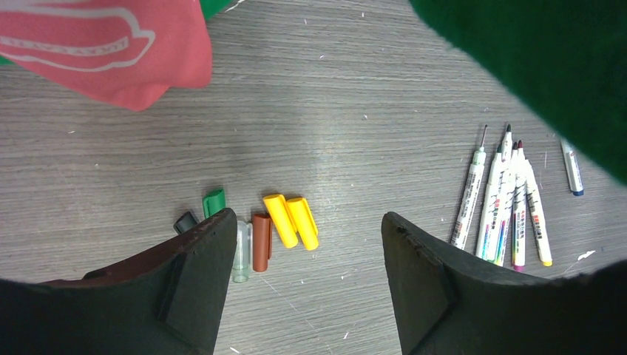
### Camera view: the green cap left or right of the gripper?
Left

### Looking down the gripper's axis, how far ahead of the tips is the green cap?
39 mm

